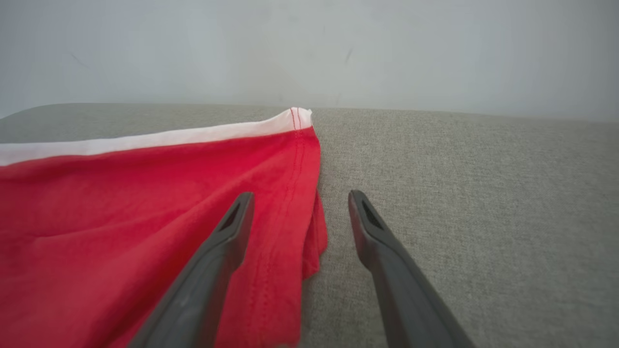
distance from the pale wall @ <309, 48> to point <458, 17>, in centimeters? 18.6 centimeters.
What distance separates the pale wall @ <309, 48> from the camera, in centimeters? 33.5 centimeters.
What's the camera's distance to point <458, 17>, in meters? 0.266 meters.
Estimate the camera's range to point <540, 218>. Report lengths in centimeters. 10.5 centimeters.
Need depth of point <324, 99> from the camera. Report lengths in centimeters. 38.2 centimeters.
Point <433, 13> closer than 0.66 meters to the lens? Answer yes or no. Yes.
